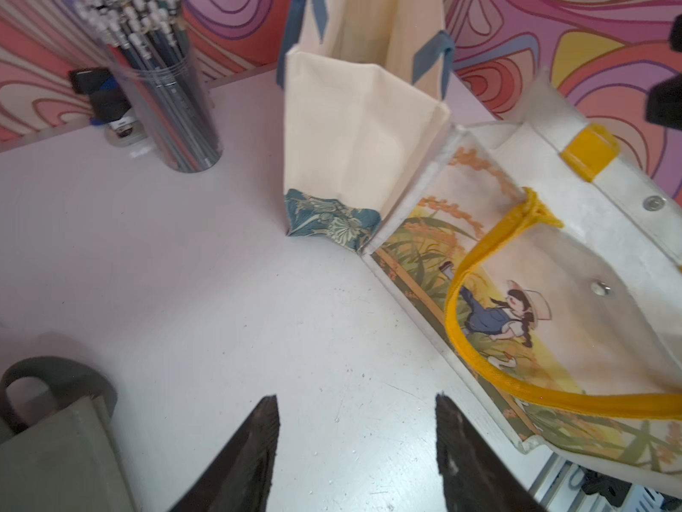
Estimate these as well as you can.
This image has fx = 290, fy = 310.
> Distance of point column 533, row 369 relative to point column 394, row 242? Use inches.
7.6
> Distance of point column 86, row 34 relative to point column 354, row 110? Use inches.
15.7
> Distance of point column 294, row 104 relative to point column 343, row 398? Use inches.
11.8
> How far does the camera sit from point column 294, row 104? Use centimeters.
23.1
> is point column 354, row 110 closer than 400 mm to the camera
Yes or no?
Yes
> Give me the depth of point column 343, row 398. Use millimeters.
345
